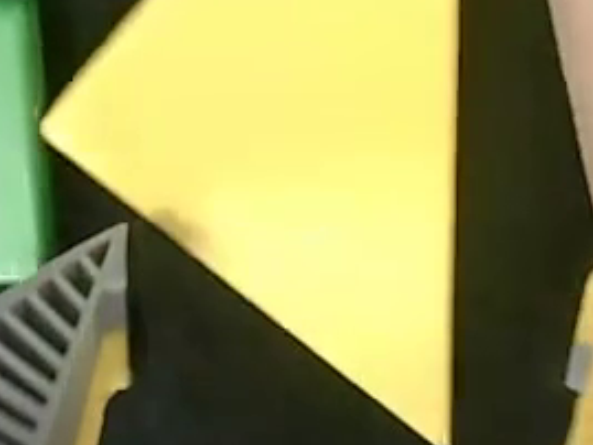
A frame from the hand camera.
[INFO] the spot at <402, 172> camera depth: 0.122 meters.
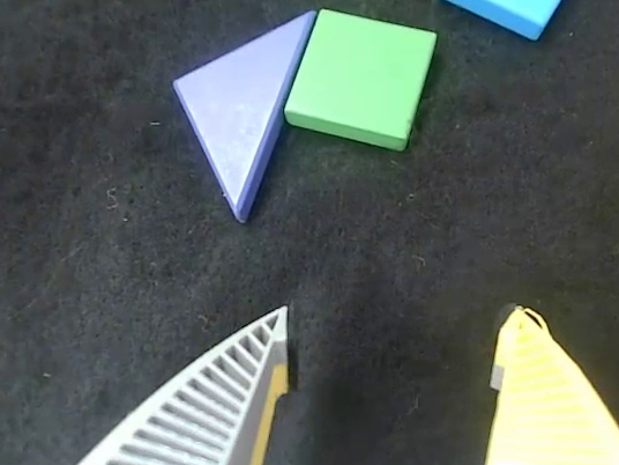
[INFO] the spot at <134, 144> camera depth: 0.166 meters.
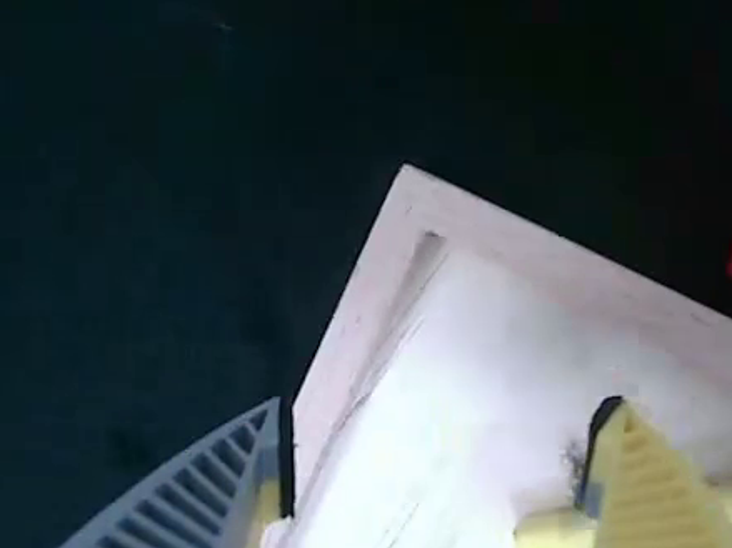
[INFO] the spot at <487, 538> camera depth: 0.148 meters.
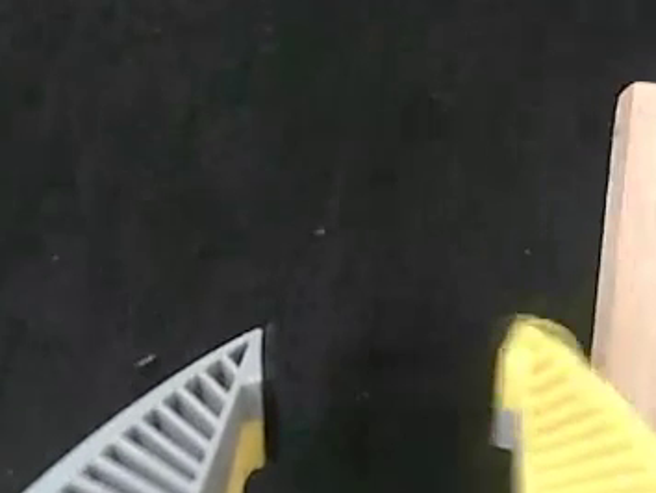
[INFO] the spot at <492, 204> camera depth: 0.174 meters.
